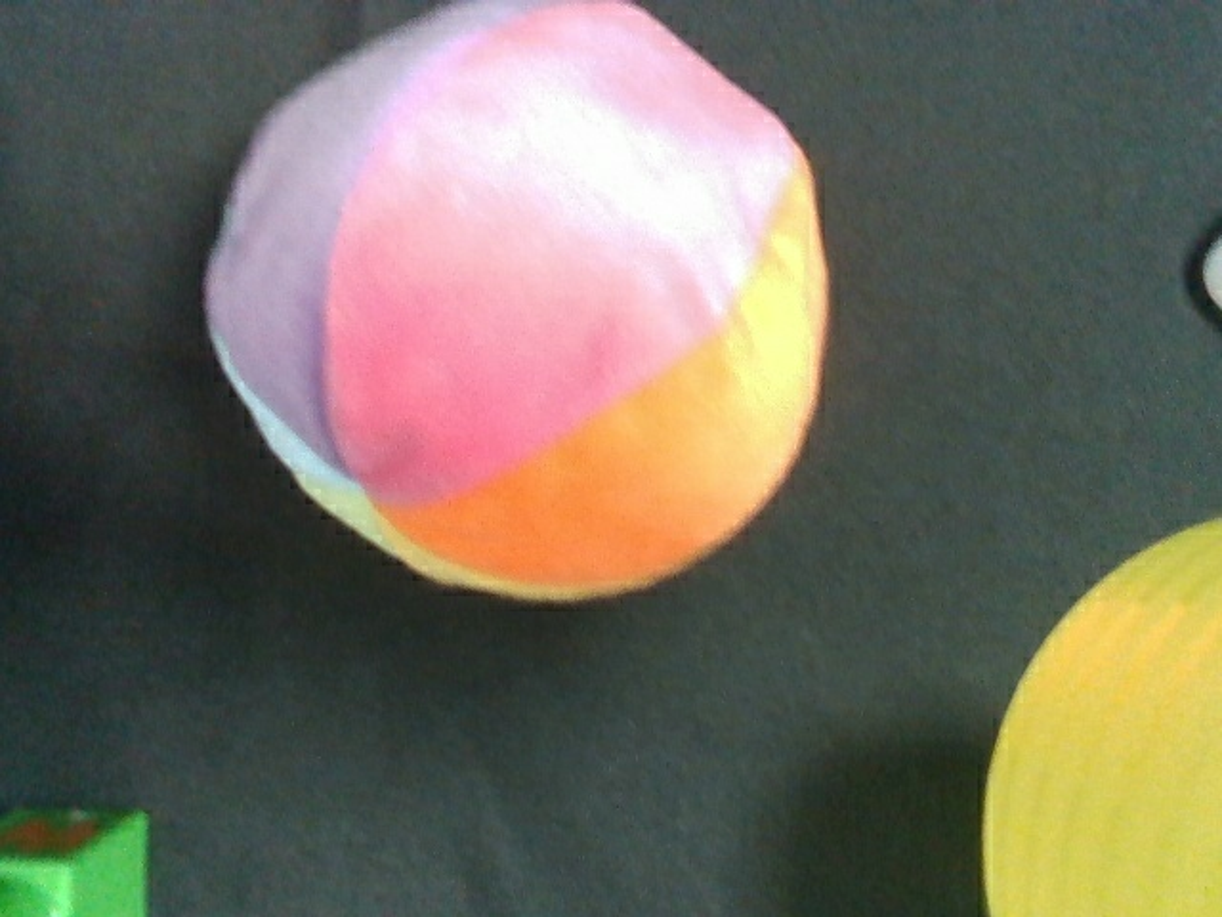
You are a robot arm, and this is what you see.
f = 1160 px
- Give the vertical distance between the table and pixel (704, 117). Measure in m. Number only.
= 0.081
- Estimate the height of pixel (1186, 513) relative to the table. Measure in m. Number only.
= 0.000
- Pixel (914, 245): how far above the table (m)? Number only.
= 0.000
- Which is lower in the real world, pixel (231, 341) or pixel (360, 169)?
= pixel (231, 341)
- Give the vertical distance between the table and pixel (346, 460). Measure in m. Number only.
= 0.080
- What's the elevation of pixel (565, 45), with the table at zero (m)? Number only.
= 0.087
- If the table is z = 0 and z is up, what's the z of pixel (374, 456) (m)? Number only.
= 0.086
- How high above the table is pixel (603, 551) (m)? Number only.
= 0.076
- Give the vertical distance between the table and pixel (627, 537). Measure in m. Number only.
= 0.078
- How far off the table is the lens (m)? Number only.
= 0.272
